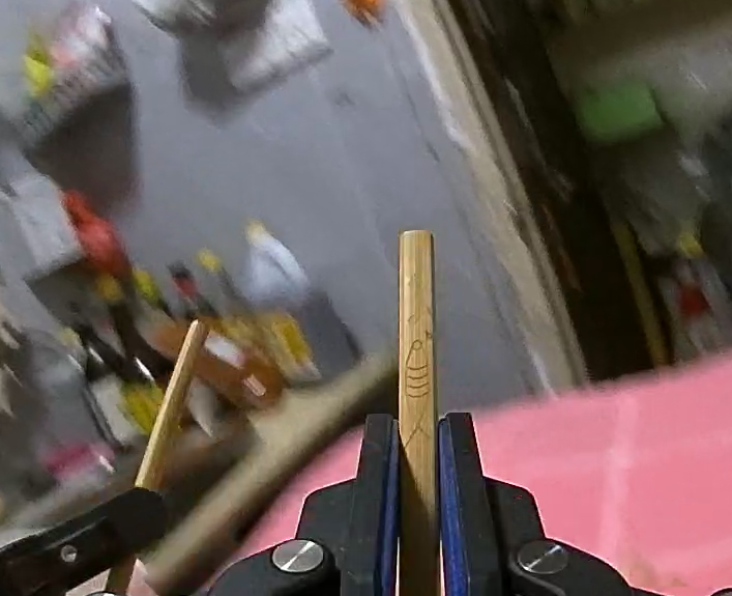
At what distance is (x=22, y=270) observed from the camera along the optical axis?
1.019m

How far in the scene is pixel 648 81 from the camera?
183.8cm

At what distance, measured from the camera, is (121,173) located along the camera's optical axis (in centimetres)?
112.1

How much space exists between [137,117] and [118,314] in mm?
366

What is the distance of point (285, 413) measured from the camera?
0.873 metres

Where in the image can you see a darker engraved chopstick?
(418, 342)

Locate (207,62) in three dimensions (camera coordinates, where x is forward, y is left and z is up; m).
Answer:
(0.965, 0.262, 0.378)

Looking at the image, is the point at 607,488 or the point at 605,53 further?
the point at 605,53

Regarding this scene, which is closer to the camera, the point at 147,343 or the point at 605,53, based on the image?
the point at 147,343

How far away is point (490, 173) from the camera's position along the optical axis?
0.838 meters

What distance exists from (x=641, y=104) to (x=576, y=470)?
1.651 metres

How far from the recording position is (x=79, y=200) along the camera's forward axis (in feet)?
3.590

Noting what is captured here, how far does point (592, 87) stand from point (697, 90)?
2.805 feet

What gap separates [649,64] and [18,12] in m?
1.815

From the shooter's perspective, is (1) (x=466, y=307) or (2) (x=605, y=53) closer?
(1) (x=466, y=307)

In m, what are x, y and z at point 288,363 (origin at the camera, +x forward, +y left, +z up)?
(0.940, 0.116, -0.097)

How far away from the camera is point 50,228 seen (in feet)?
3.379

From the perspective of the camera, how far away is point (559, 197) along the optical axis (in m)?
1.489
